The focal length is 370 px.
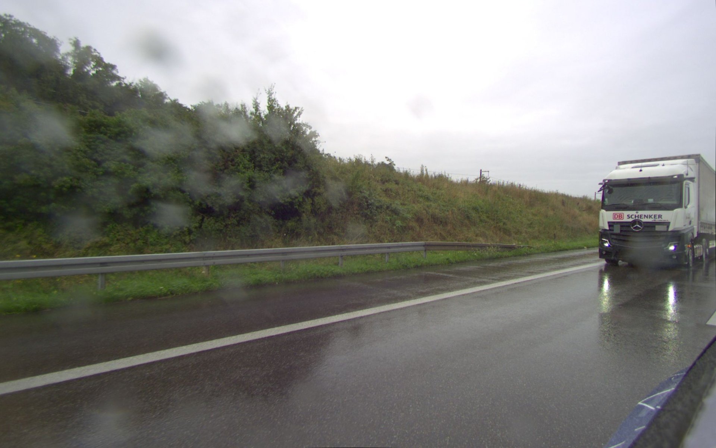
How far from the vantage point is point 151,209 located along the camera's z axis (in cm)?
1055

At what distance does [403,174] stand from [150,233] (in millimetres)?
15633

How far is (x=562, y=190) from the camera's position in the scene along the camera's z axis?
43968mm

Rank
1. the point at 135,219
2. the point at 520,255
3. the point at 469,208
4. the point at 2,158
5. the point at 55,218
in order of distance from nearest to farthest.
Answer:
the point at 2,158 → the point at 55,218 → the point at 135,219 → the point at 520,255 → the point at 469,208

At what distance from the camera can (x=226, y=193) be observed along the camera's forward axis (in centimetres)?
1259

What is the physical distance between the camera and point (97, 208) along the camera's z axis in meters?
9.79

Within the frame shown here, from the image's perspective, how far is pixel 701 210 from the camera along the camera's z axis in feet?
44.2

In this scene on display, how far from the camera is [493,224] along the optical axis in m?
24.2

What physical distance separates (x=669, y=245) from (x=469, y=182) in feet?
63.2

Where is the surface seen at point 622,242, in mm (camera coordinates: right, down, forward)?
(9557, 761, 13162)

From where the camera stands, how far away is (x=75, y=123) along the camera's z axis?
33.3ft

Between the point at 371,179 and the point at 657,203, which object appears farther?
the point at 371,179

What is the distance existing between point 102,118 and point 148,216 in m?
2.96

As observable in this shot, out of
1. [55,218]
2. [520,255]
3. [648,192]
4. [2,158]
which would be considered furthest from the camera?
[520,255]

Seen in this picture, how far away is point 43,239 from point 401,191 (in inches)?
665

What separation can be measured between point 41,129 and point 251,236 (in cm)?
635

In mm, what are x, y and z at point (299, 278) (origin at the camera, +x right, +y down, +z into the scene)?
(-1378, 1458, 9514)

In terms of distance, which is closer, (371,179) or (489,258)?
(489,258)

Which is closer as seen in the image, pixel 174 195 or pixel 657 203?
pixel 174 195

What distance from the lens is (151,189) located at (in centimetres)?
1045

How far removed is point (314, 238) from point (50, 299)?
9.05m

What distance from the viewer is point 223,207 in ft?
41.3

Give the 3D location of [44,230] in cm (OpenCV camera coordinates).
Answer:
(-802, 28, 963)
